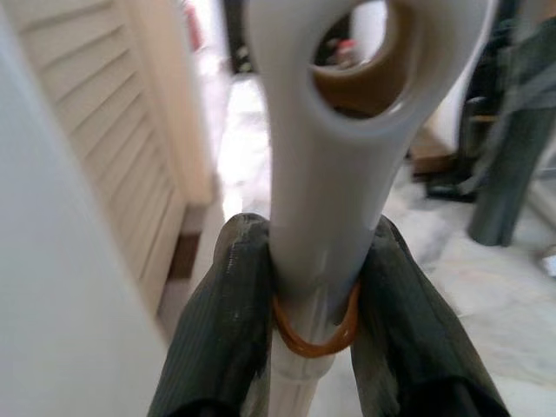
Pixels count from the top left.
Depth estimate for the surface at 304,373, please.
Around 0.098 metres.
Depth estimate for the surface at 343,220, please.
Around 0.063 metres.
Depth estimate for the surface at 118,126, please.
Around 0.896 metres.
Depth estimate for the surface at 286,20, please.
Around 0.063 metres.
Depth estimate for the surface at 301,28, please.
Around 0.062 metres.
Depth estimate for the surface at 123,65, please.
Around 0.946 metres.
